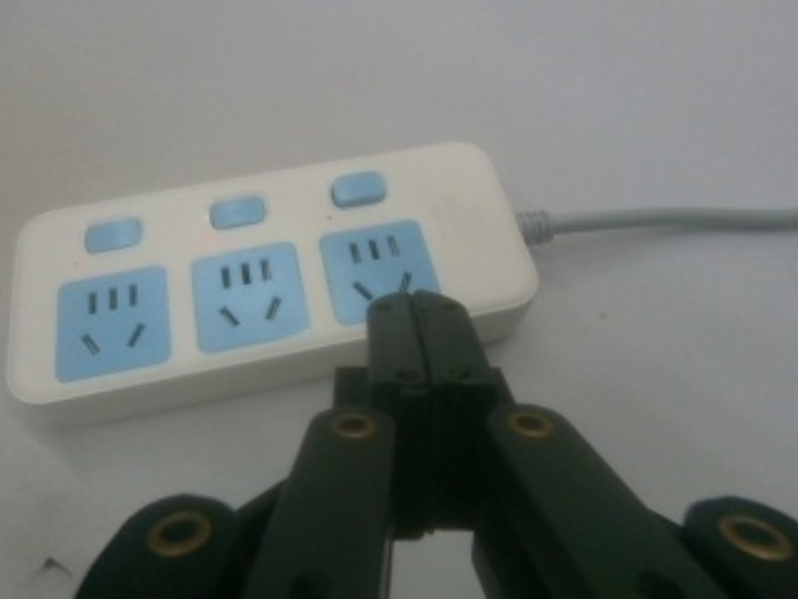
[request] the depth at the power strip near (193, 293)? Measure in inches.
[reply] 6.7 inches
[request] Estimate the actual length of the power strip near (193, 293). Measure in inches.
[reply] 6.5 inches
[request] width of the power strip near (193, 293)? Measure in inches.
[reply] 2.9 inches
